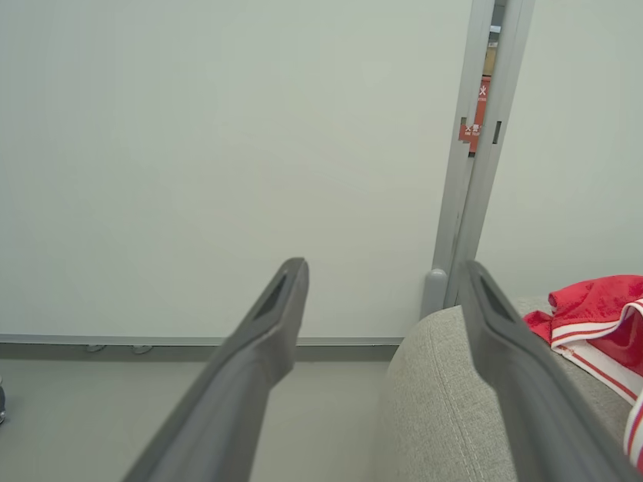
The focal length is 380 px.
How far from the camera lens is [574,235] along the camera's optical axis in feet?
2.030

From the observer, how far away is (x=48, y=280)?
70.0cm

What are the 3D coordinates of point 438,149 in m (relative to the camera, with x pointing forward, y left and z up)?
(0.580, -0.185, 0.144)

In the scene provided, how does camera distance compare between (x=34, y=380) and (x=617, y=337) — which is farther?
(x=34, y=380)

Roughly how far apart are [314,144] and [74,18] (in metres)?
0.345

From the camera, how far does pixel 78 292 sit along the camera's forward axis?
2.321 feet

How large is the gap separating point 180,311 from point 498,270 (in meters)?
0.593

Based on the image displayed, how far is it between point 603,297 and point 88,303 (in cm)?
78.7

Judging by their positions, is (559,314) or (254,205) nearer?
(559,314)

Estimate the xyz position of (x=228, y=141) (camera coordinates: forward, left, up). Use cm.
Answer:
(59.1, 13.6, 14.7)

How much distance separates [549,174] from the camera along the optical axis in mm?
579

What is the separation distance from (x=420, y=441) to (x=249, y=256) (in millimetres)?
451

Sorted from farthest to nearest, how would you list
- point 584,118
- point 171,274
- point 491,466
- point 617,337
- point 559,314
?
point 171,274 → point 584,118 → point 559,314 → point 617,337 → point 491,466

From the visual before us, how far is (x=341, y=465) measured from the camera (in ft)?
1.849

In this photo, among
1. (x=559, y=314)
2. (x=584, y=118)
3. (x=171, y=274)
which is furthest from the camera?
(x=171, y=274)

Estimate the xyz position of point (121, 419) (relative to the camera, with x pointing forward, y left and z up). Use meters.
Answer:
(0.658, 0.342, -0.306)

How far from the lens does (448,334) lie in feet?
1.157

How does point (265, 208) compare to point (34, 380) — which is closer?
point (265, 208)

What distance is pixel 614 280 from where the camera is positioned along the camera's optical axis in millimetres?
288

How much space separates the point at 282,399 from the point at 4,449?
43.9cm

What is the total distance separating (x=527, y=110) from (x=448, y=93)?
12.4 centimetres

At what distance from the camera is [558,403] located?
0.194 ft

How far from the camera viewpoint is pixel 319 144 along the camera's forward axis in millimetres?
586
